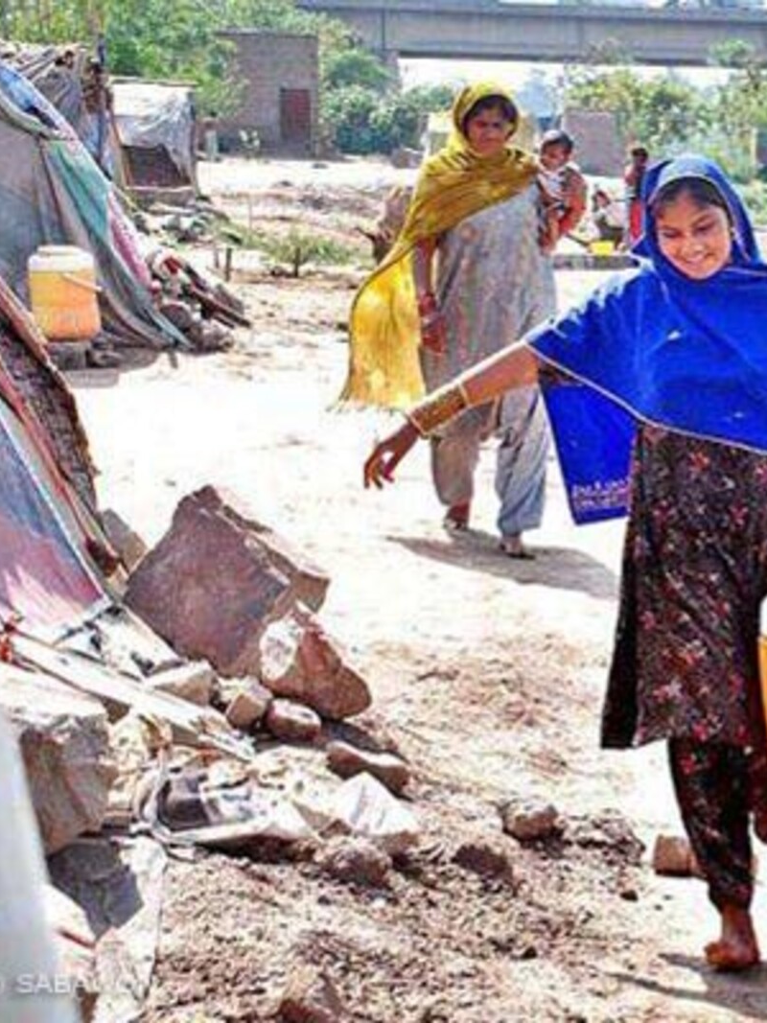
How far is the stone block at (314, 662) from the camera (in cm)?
522.3
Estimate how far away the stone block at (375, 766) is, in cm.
506.6
